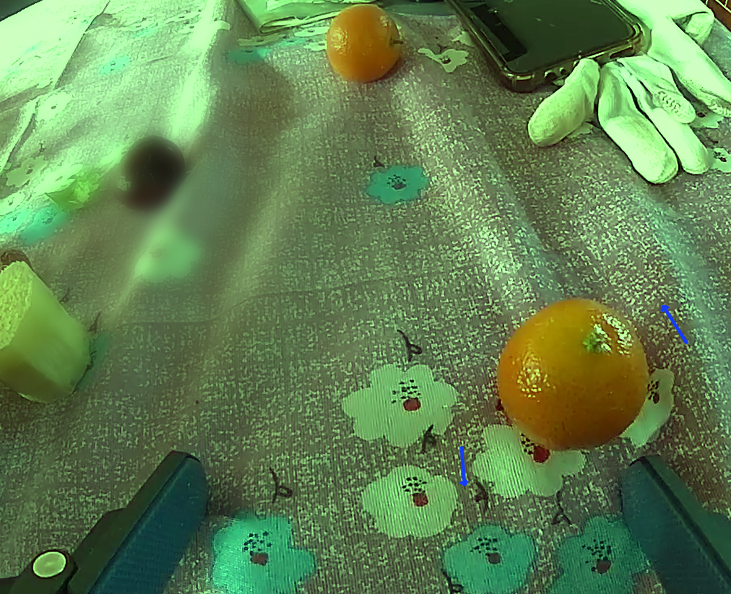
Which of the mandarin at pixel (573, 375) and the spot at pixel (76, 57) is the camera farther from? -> the spot at pixel (76, 57)
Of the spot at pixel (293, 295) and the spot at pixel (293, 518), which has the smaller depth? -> the spot at pixel (293, 518)
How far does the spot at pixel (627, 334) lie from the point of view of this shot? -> 10.0 cm
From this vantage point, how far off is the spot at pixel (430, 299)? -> 14.1 cm
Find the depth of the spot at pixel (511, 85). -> 20.9 cm
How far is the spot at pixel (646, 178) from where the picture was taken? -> 16.7 cm
